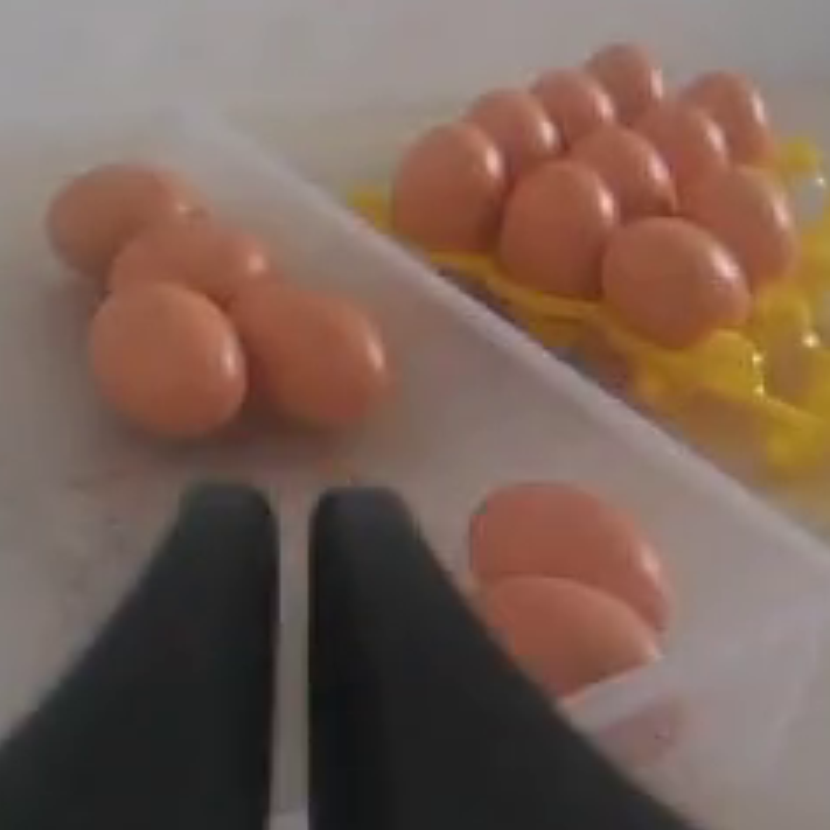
Is the breadth of the brown egg at <166, 358> smaller than 11 cm?
yes
What distance is the brown egg at <166, 358> from the camera at in cm?
51.3
